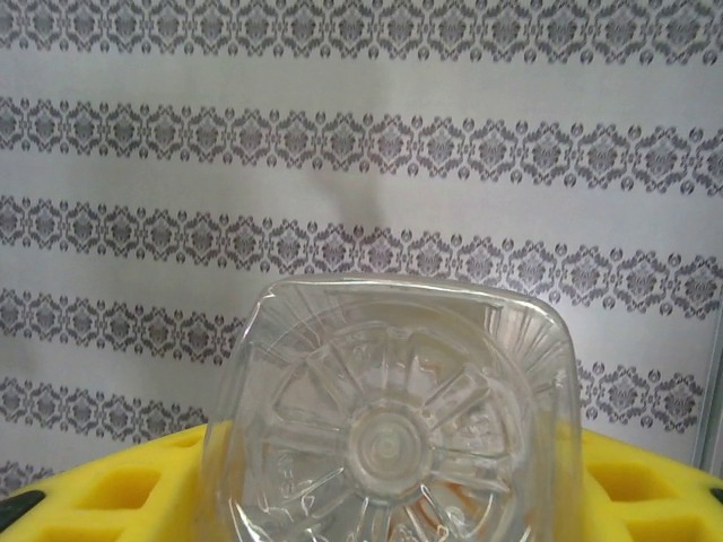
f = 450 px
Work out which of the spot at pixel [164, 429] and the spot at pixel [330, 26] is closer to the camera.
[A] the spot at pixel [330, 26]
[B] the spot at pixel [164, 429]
[A] the spot at pixel [330, 26]
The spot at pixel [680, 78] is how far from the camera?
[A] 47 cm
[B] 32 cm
[A] 47 cm
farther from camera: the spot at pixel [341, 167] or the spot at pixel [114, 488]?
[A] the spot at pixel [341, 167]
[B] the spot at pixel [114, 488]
[A] the spot at pixel [341, 167]
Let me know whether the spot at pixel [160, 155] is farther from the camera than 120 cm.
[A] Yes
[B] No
[B] No
